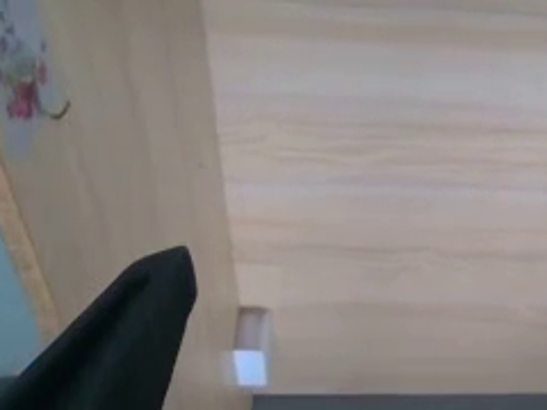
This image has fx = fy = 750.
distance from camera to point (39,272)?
about 17.8 in
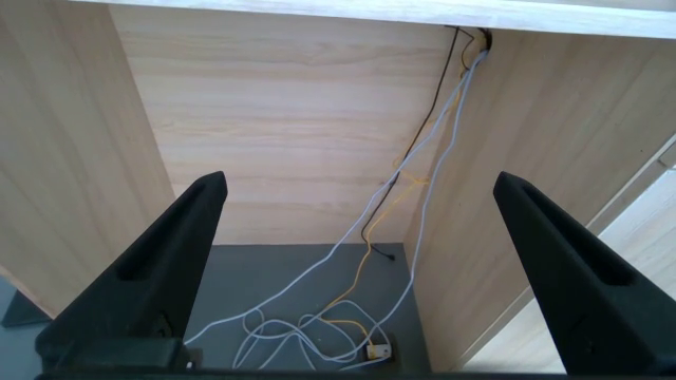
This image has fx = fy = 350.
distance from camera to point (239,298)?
about 41.9 in
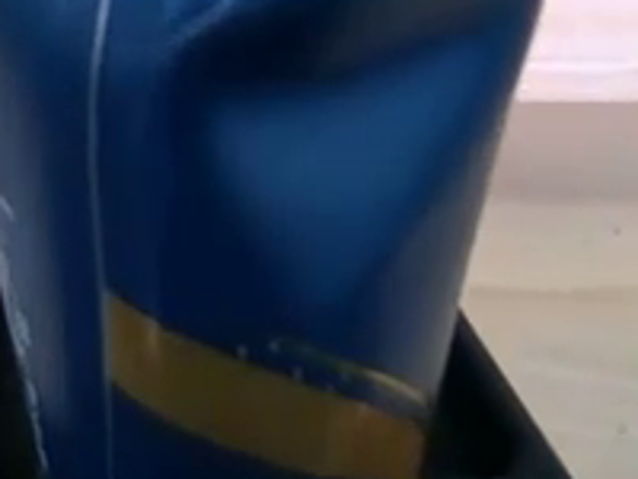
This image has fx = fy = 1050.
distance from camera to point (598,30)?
about 23.0 in
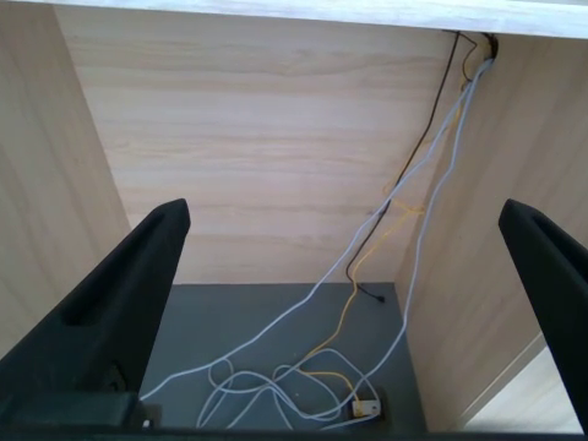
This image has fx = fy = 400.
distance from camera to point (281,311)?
about 44.5 in
